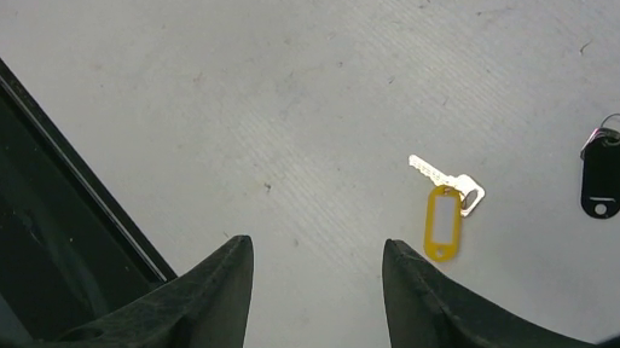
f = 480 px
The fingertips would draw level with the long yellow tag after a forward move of 0.097 metres.
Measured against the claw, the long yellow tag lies right.
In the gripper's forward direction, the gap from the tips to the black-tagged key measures 0.114 metres.
